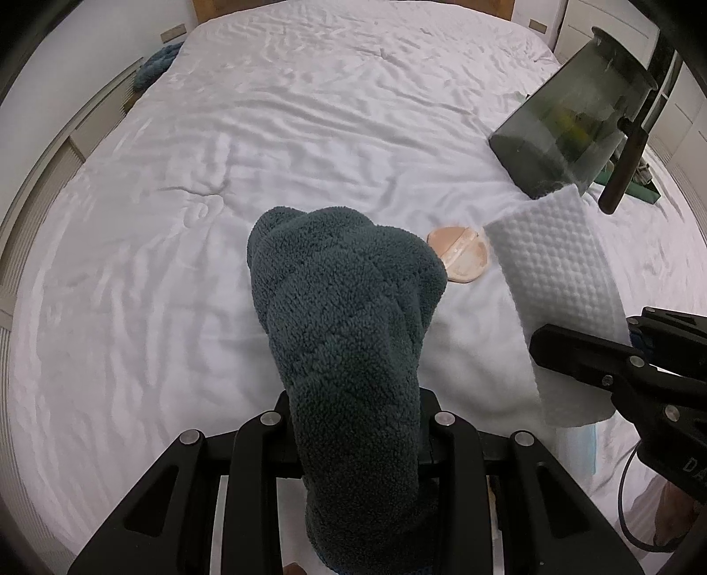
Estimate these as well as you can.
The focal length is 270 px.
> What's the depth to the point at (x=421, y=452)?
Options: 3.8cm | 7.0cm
7.0cm
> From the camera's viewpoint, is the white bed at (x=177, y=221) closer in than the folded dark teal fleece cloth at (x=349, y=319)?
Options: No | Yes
No
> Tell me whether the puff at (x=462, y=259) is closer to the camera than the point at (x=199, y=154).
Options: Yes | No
Yes
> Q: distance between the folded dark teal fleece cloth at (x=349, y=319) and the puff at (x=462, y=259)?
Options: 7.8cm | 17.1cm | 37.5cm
17.1cm
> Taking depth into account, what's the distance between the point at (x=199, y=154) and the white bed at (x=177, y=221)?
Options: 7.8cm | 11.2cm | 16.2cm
11.2cm
